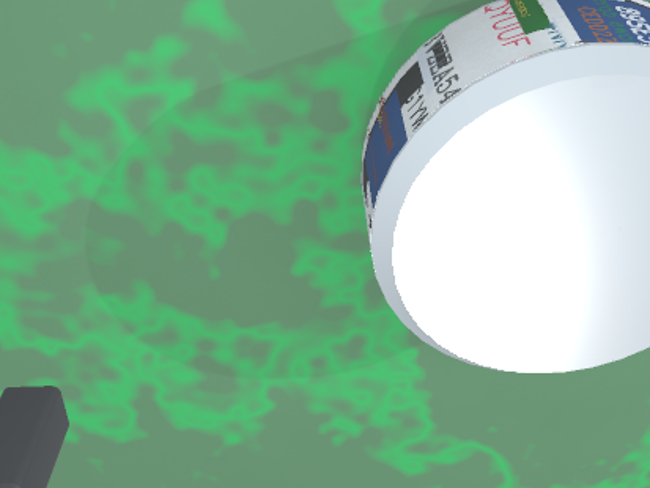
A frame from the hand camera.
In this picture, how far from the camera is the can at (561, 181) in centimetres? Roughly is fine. about 17 cm
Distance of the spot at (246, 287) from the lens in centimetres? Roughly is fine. about 23 cm
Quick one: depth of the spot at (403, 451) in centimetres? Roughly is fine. about 27 cm
